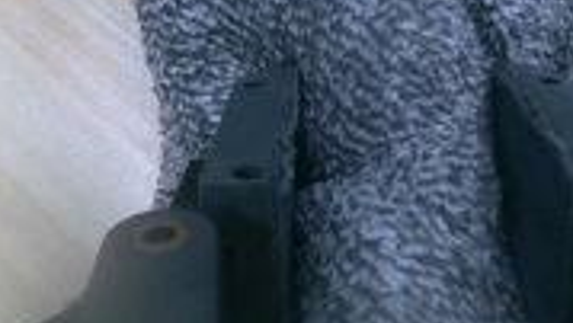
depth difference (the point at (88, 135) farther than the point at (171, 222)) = 0.06 metres
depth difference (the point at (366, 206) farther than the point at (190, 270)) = 0.02 metres
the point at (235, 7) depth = 0.10 metres
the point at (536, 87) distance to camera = 0.09 metres
